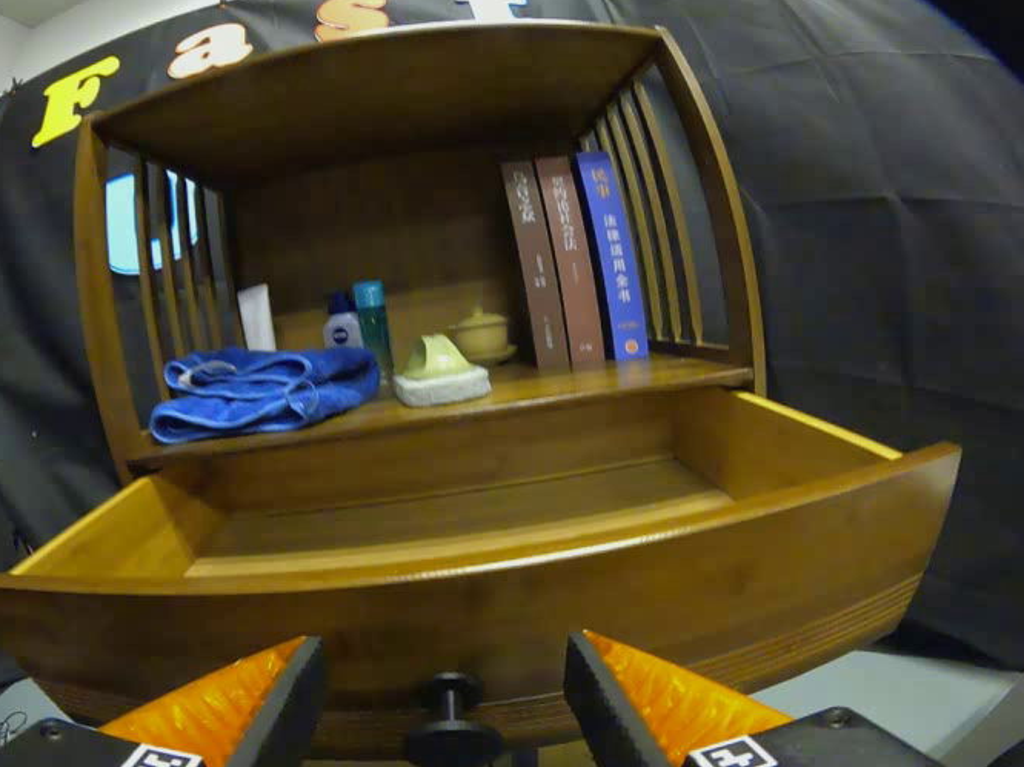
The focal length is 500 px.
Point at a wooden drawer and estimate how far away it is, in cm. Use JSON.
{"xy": [683, 520], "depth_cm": 15.9}
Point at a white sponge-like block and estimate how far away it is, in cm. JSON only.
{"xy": [465, 386], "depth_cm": 39.1}
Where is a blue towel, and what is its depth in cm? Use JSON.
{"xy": [252, 389], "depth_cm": 40.6}
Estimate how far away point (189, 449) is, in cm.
37.4
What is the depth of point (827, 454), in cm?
24.1
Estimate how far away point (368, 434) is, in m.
0.36
